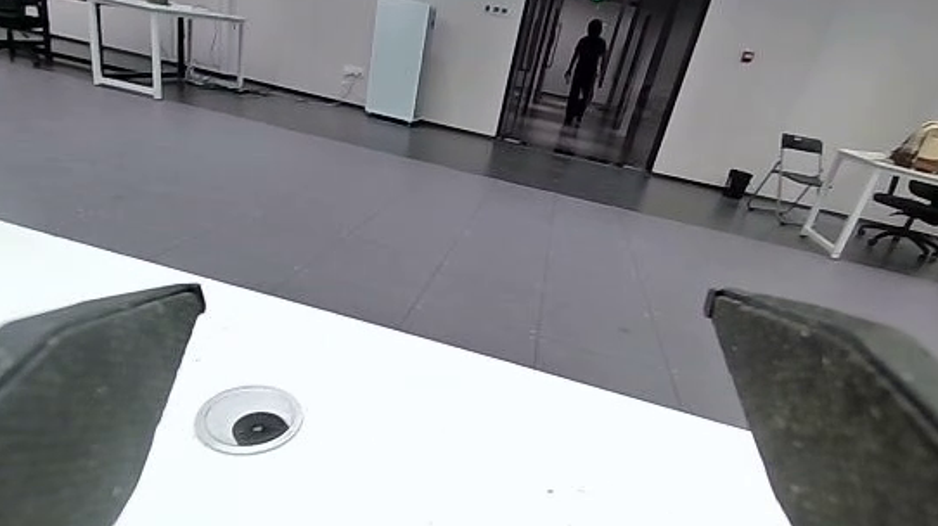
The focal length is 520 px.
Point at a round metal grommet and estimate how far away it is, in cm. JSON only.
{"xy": [246, 419], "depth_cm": 30.5}
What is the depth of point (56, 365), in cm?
6.3
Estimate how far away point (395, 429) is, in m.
0.32
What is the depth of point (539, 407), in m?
0.37
